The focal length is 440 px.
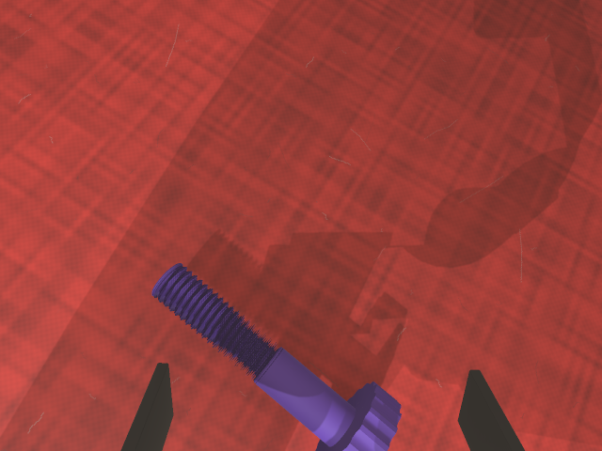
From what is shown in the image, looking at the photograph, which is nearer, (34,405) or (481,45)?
(34,405)

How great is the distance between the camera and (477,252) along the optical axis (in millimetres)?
205

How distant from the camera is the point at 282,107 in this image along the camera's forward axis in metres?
0.22

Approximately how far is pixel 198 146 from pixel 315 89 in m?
0.07

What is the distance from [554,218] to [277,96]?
0.15 m

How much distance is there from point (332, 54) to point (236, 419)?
179 millimetres

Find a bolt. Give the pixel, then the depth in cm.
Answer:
[283,371], 15.1 cm

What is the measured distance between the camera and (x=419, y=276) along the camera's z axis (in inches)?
7.77

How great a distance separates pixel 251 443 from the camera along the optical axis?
0.547ft

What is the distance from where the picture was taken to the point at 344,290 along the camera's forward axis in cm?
19.1

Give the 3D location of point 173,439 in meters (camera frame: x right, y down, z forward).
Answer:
(-0.047, 0.079, 0.163)

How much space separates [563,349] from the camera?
19.6cm

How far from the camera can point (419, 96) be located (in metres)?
0.23

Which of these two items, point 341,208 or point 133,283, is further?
point 341,208

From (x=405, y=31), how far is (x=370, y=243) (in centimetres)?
12.5

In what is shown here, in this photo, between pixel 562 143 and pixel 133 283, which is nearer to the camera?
pixel 133 283

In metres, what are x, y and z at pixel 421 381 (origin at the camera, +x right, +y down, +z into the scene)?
(0.050, 0.065, 0.183)

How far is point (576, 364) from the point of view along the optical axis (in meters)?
0.20
